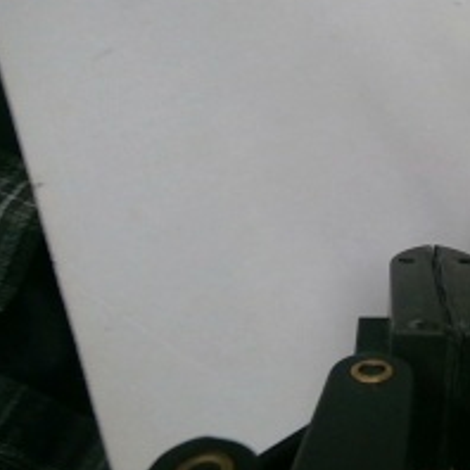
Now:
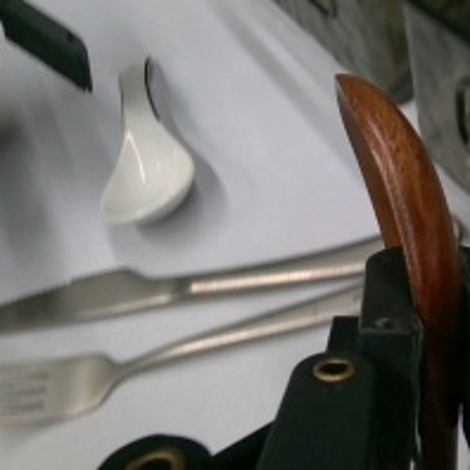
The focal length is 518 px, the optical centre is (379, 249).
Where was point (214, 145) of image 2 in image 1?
out of view
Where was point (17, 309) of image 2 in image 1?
out of view
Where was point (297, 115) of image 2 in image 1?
out of view
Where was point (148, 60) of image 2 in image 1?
out of view
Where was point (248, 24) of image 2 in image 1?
out of view
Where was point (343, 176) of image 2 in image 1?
out of view
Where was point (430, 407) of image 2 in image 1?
on the gripper
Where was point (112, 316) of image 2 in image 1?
out of view
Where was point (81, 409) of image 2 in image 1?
out of view
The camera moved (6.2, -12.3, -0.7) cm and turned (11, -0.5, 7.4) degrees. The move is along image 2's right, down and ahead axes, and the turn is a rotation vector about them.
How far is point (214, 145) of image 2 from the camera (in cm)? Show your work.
Match in image 1: out of view, so can't triangulate
Depth ≈ 24.9 cm
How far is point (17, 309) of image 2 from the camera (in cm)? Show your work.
Match in image 1: out of view, so can't triangulate
Depth ≈ 21.4 cm
